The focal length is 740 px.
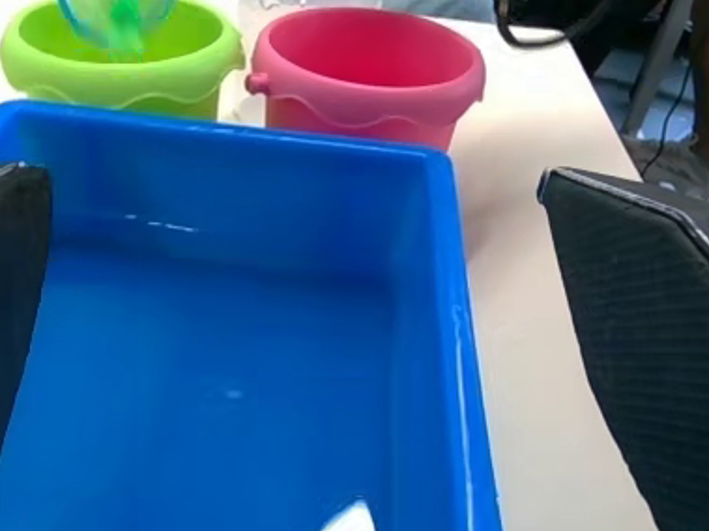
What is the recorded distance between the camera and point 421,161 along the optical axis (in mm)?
309

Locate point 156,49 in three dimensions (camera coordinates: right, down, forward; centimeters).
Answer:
(-11.0, -12.0, 39.4)

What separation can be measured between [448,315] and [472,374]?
26 millimetres

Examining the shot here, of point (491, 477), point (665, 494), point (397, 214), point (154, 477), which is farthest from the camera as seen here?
point (397, 214)

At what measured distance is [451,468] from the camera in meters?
0.195

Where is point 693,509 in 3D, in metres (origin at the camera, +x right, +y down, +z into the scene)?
(0.032, 0.023, 0.076)

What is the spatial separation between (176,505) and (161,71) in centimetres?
19.7

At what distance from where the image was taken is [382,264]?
33.6 centimetres

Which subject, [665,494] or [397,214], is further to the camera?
[397,214]

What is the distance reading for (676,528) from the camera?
78 millimetres

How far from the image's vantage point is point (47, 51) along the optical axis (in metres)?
0.382

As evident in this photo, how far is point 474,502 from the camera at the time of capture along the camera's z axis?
18.5 centimetres

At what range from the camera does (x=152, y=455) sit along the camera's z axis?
0.833ft

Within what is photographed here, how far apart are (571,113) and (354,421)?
0.344 m

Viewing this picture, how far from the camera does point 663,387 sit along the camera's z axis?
0.079 m

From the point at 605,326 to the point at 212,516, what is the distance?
184 mm

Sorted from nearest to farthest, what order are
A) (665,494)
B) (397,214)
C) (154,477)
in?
(665,494) < (154,477) < (397,214)

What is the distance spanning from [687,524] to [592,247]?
0.032m

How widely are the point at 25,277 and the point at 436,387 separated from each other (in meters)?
0.158

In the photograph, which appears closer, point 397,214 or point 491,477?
point 491,477

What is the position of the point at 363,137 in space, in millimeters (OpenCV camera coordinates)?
(3, -59, 337)

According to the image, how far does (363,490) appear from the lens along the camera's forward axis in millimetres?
251

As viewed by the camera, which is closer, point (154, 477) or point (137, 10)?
point (154, 477)
